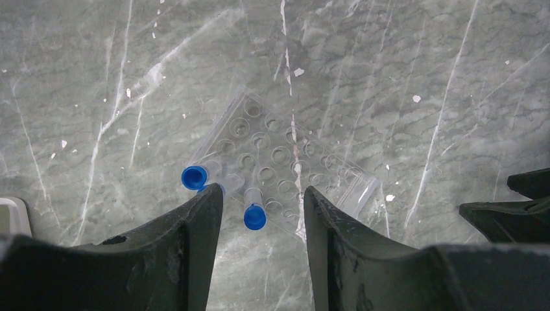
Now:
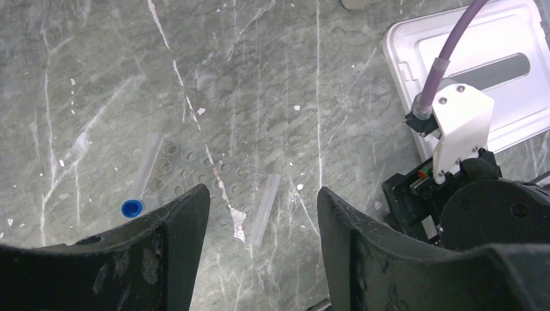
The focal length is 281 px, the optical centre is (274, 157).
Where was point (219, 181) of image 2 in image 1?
[296, 164]
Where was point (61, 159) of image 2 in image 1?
[129, 88]
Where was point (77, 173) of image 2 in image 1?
[141, 109]
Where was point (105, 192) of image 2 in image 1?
[166, 139]
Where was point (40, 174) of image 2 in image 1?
[104, 99]
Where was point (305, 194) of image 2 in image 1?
[394, 208]
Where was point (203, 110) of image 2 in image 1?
[302, 72]
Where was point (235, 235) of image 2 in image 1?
[297, 232]
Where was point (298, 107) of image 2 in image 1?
[417, 99]
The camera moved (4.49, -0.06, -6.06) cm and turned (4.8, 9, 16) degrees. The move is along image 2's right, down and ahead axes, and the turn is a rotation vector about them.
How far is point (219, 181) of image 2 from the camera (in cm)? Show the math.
Same point in image 1: (296, 164)
Lens distortion: small
Corrected for the turn = (296, 164) rotated by (-4.8, -9, -16) degrees = (257, 187)
Shift in x = 257 - 219 = 38 px
Pixels from centre = 257 - 274 = -17 px
Depth = (focal length · move right - pixels from centre · move ahead) / shift = (281 · 4.49 - (-17) · (-6.06)) / 38 = (1261.69 - 103.02) / 38 = 1158.67 / 38 = 30.5 cm
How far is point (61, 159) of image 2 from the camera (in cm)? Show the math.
Same point in image 1: (129, 88)
Lens distortion: small
Corrected for the turn = (129, 88) rotated by (-4.8, -9, -16) degrees = (58, 159)
Shift in x = 58 - 61 = -3 px, too small to triangulate
Depth ≈ 27.1 cm
